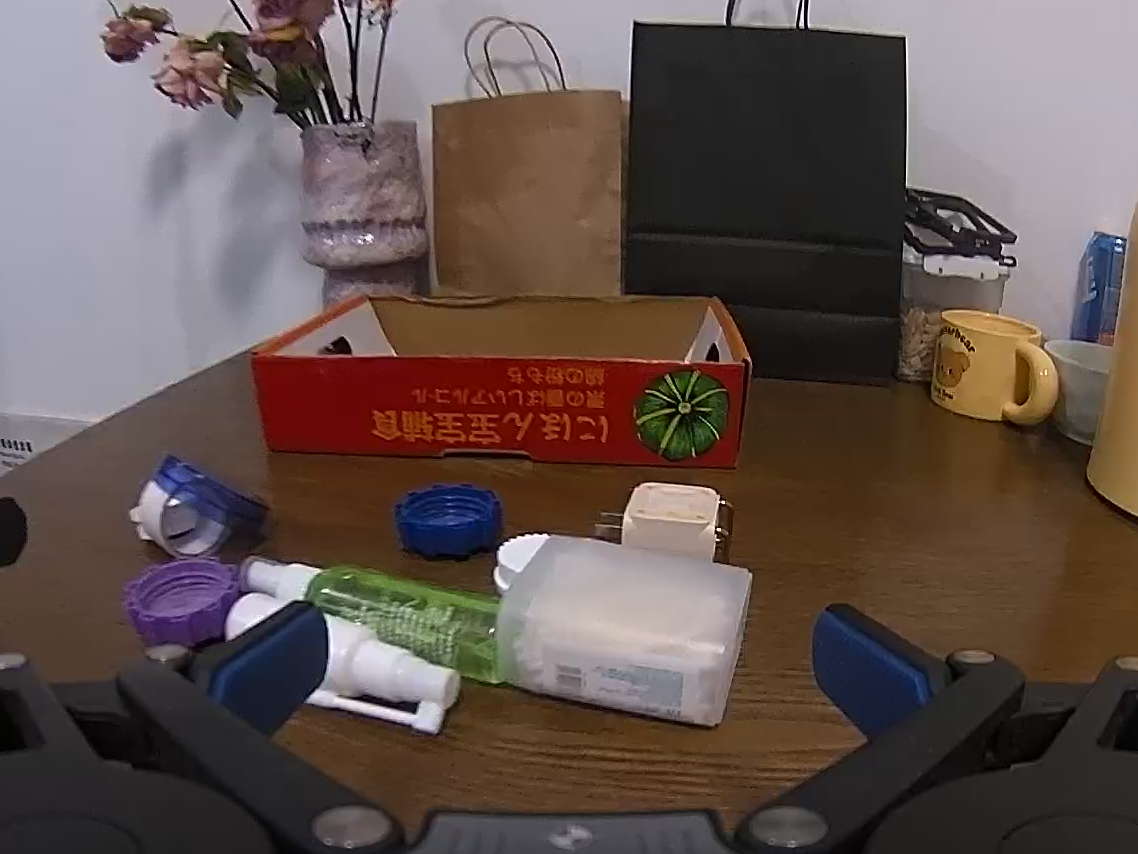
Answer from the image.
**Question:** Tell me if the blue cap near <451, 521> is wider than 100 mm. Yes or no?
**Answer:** no

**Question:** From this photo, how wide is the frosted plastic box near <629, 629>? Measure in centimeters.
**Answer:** 8.6 cm

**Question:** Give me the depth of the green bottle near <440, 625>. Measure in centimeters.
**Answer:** 26.8 cm

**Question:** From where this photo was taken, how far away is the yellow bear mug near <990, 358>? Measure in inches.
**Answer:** 21.3 in

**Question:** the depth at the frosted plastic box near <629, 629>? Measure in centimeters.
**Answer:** 24.8 cm

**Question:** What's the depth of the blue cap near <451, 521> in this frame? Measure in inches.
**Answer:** 13.9 in

